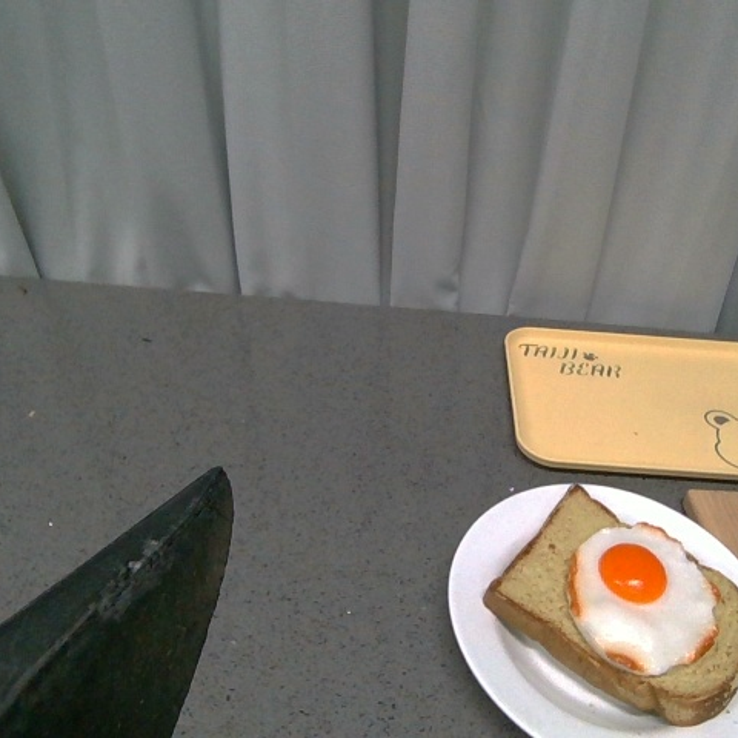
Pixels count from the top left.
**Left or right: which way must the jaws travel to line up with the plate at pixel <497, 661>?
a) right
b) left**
a

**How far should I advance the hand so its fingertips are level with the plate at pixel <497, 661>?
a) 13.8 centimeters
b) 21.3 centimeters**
a

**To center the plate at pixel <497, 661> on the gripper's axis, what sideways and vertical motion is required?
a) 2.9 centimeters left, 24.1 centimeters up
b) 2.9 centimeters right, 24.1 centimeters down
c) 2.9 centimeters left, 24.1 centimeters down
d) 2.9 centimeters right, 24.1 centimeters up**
b

